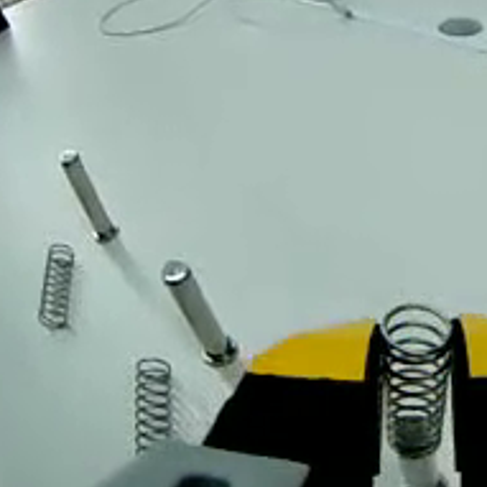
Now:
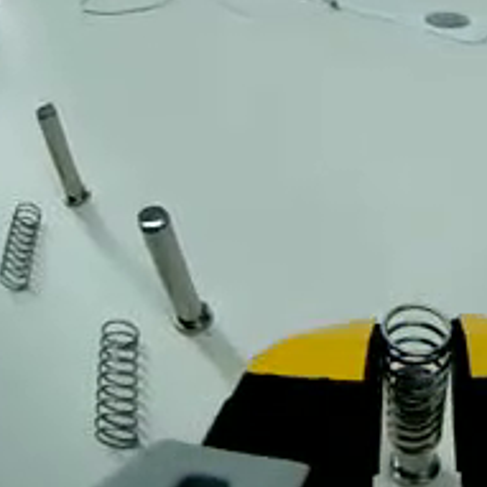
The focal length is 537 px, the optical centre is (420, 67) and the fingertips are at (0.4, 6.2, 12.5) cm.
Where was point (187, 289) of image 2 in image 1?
[212, 327]
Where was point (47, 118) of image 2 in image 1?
[72, 166]
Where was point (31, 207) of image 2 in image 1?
[64, 248]
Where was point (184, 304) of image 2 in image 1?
[211, 340]
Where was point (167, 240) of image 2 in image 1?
[190, 289]
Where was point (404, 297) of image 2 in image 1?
[406, 297]
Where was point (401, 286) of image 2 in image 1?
[410, 291]
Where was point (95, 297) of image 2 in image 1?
[129, 333]
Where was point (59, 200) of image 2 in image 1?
[90, 237]
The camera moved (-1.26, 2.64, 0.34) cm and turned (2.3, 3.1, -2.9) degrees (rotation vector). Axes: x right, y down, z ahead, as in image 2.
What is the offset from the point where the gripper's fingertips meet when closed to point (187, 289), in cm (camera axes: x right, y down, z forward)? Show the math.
Same point in image 1: (212, 327)
Lens distortion: too large to triangulate
Depth ≈ 17.6 cm
Right of the camera ≈ -8.8 cm
Down from the camera ≈ 8.3 cm
From the fingertips = (right, down, depth) − fingertips = (-8.8, 8.3, 17.6) − (0.4, 6.2, 12.5) = (-9.2, 2.1, 5.1) cm
Between the fingers? no
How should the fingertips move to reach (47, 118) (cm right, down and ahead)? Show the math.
Same point in image 1: (72, 166)
Lens distortion: too large to triangulate
Depth ≈ 22.1 cm
Right of the camera ≈ -18.7 cm
Down from the camera ≈ 2.6 cm
From the fingertips = (right, down, depth) − fingertips = (-18.7, 2.6, 22.1) − (0.4, 6.2, 12.5) = (-19.1, -3.6, 9.6) cm
Between the fingers? no
